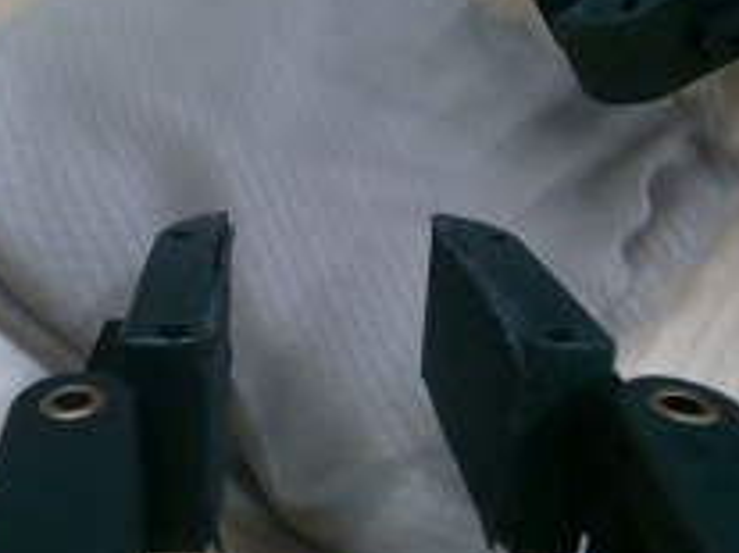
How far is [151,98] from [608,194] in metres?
0.094

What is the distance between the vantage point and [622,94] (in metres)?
0.139

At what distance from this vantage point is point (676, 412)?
7.2 cm

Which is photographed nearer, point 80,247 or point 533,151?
point 80,247

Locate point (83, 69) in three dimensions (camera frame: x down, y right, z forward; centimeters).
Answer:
(-4.2, -5.7, 14.8)

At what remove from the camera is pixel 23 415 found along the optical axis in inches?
2.54

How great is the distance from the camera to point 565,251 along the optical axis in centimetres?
15.6

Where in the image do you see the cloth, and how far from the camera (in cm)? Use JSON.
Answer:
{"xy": [265, 108], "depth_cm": 15.5}

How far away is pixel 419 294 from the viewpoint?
14.3 cm

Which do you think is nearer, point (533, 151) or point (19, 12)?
point (19, 12)

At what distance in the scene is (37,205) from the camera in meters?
0.129

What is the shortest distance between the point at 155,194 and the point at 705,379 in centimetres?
10.5

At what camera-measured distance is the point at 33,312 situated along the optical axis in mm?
124

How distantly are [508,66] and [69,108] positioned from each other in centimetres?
9.6

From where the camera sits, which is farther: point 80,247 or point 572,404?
point 80,247

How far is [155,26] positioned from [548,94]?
86mm

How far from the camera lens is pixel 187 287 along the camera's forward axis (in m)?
0.082

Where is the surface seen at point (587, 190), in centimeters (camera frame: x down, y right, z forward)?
(-1.8, 4.3, 16.4)
